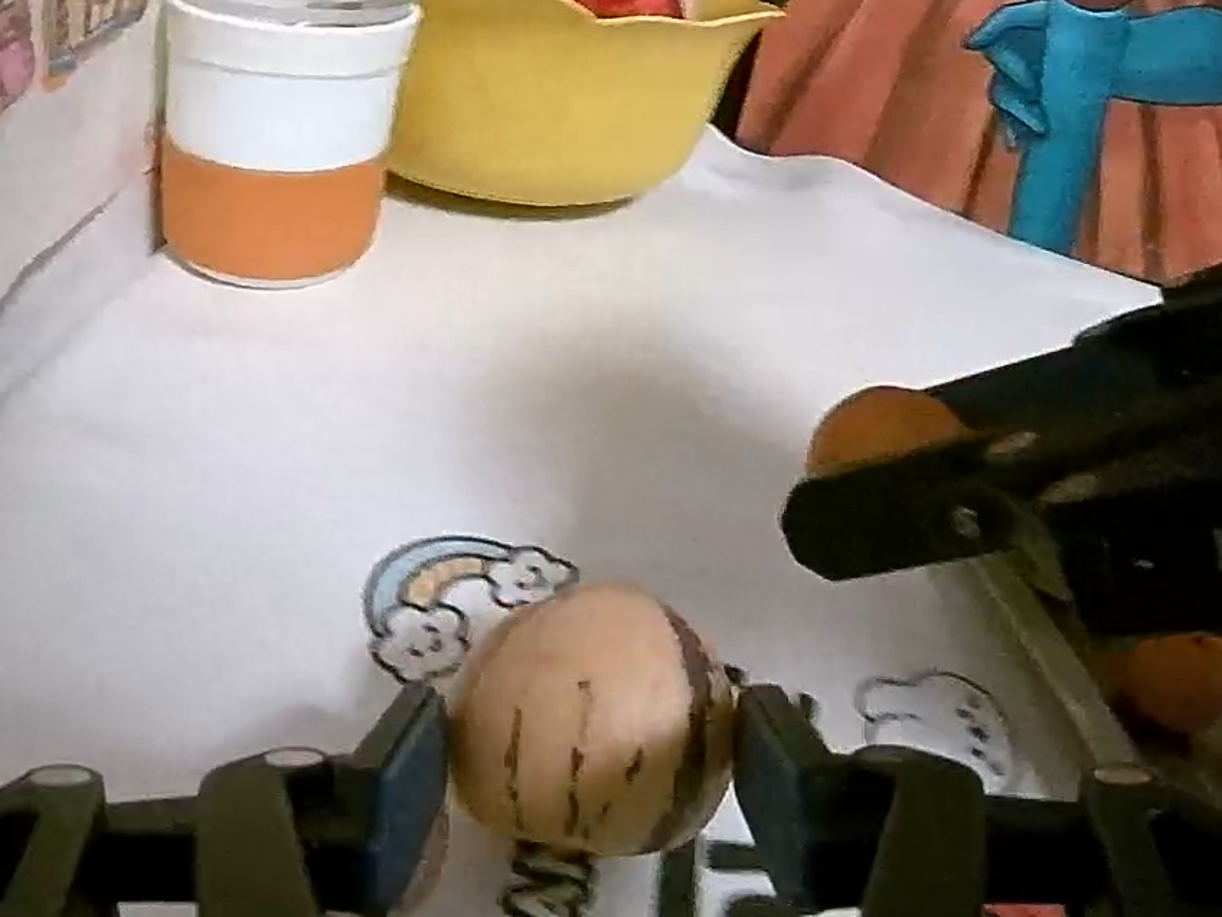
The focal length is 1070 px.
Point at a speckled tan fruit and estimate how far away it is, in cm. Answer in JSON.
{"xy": [591, 711], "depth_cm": 15.1}
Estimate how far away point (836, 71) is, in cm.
77.5
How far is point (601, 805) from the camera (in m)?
0.149
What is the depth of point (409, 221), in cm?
41.1
